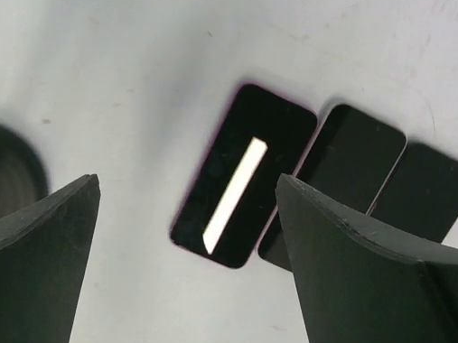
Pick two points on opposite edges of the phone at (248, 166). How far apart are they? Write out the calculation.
True size ≈ 14.7 cm
Opposite edges: (204, 257), (282, 98)
Apparent size = √((282 − 204)² + (257 − 98)²) = 177 px
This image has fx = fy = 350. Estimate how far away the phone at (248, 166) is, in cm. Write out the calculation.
Distance = focal length × true size / apparent size = 350 × 14.7 / 177 = 29.1 cm
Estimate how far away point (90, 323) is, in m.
0.309
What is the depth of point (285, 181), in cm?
13.9
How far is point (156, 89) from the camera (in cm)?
27.9
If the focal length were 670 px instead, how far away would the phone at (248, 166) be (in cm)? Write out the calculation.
Distance = focal length × true size / apparent size = 670 × 14.7 / 177 = 55.6 cm
